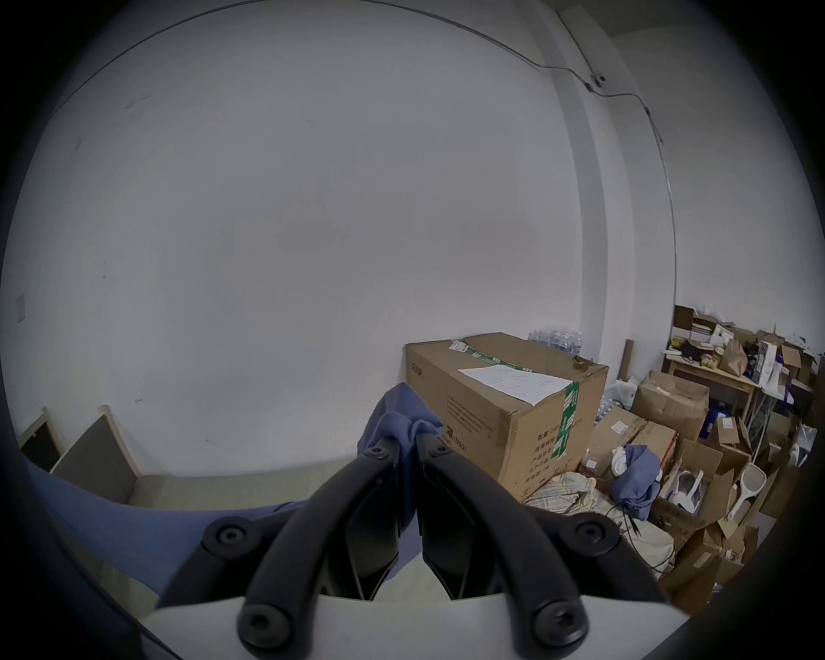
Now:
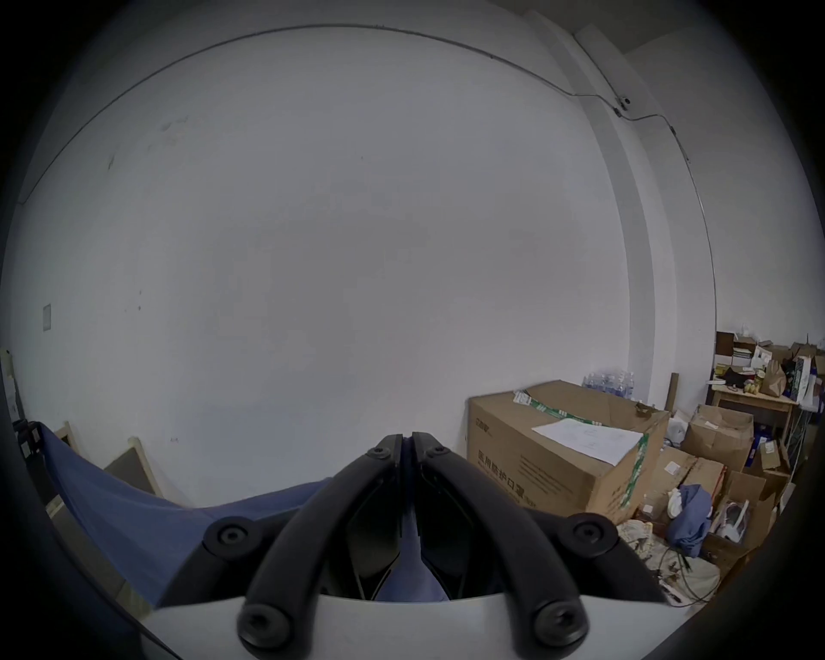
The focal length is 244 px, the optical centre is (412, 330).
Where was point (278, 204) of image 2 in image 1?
[230, 168]
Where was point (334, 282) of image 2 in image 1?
[278, 236]
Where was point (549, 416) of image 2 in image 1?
[481, 362]
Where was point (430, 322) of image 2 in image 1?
[367, 271]
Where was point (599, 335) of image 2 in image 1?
[546, 294]
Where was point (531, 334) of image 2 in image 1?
[471, 286]
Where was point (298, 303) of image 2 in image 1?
[246, 256]
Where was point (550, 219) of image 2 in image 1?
[497, 179]
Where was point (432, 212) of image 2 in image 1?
[373, 169]
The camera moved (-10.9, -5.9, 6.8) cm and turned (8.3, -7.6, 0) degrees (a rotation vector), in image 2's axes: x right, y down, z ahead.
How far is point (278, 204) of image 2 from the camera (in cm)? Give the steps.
Same point in image 1: (230, 168)
Lens distortion: too large to triangulate
Estimated depth ≈ 68.6 cm
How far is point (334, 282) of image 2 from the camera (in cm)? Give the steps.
Same point in image 1: (278, 236)
Lens distortion: too large to triangulate
Estimated depth ≈ 76.3 cm
